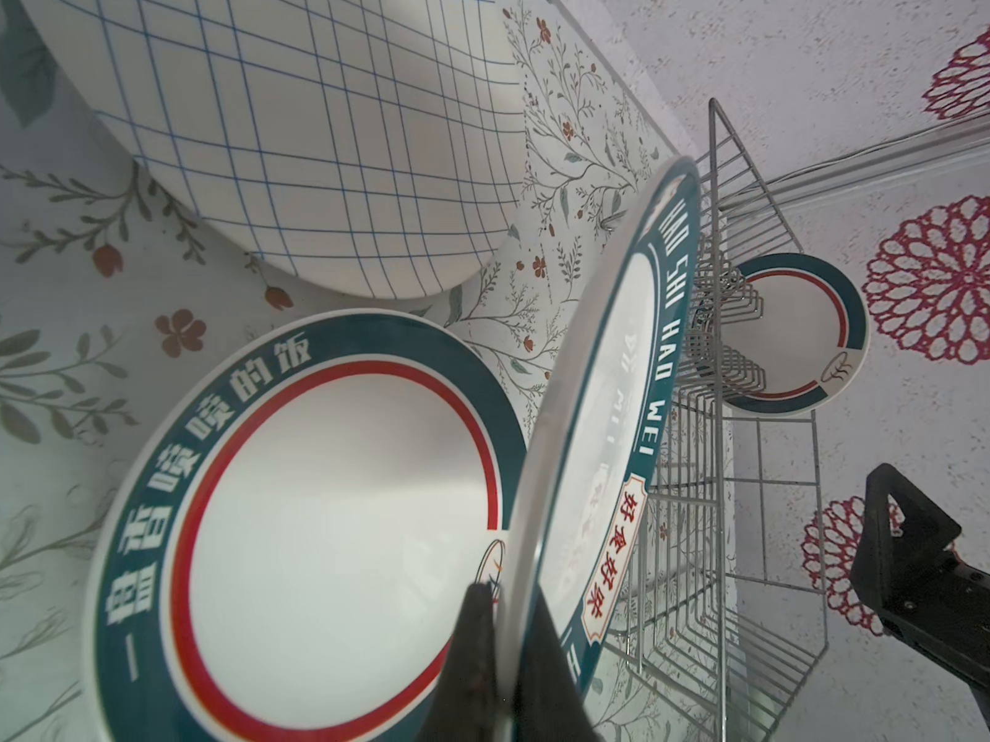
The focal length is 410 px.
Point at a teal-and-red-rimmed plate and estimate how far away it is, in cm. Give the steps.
Position in the image: (808, 336)
Edge pixels: (790, 253), (799, 413)
Span in pixels = √((799 − 790)² + (413 − 253)²) = 160 px
Real span ≈ 16.9 cm
Distance = focal length × real span ÷ span in pixels = 410 × 16.9 ÷ 160 = 43.3 cm
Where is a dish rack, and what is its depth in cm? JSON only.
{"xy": [684, 647], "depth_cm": 46.0}
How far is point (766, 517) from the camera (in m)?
0.665
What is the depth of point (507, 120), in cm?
29.5
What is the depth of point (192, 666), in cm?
14.5
